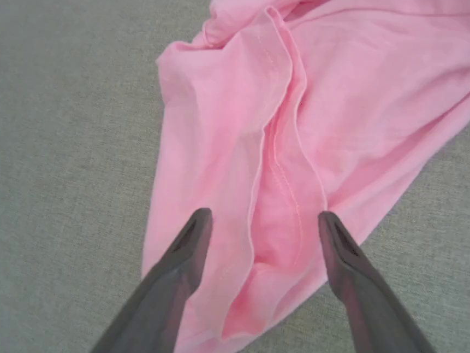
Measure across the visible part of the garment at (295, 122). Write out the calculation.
True span ≈ 14.3 cm
Edge pixels: (197, 35), (390, 206)
Apparent span = √((390 − 197)² + (206 − 35)²) = 258 px
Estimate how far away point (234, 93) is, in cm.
14.2
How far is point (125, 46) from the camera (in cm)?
20.8
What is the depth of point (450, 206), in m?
0.132
